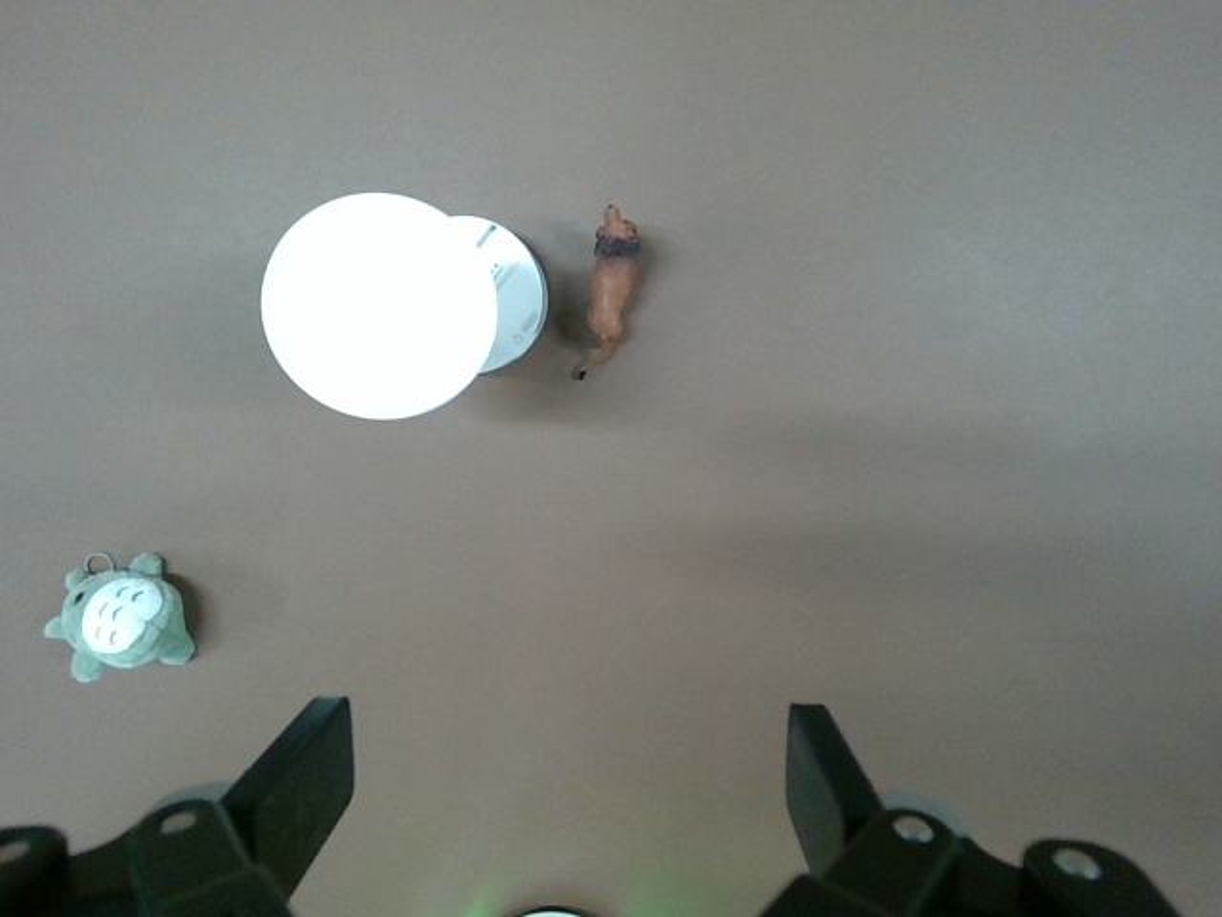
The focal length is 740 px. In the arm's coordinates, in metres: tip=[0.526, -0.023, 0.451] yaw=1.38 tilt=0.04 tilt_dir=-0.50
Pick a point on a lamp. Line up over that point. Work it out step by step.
Lamp: pixel (396, 300)
Where the gripper would land: (611, 472)
Gap right in the image ≈ -0.102 m
Gap up in the image ≈ 0.120 m
Image right, in the arm's axes = (cos(yaw), sin(yaw)) = (cos(1.38), sin(1.38)) = (0.190, 0.982)
Image up, in the arm's axes = (-sin(yaw), cos(yaw)) = (-0.982, 0.190)
Move = gap right × image right + gap up × image up = -0.102 × (0.190, 0.982) + 0.120 × (-0.982, 0.190) = (-0.137, -0.077) m
Target = tip + move = (0.526, -0.023) + (-0.137, -0.077) = (0.389, -0.100) m
Length of the move = √((-0.137)² + (-0.077)²) = 0.157 m
Lined up to begin with (within 0.02 m)? 0.157 ≥ 0.02, so no
